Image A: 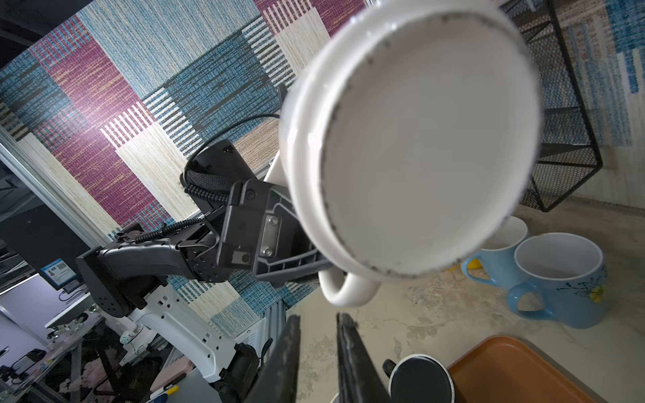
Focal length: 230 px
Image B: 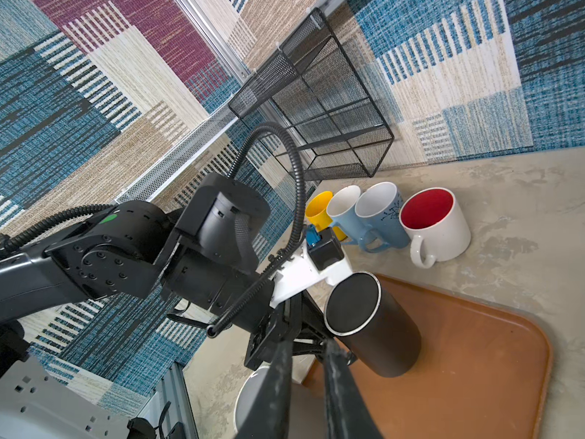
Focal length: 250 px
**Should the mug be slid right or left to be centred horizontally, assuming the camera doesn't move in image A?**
left

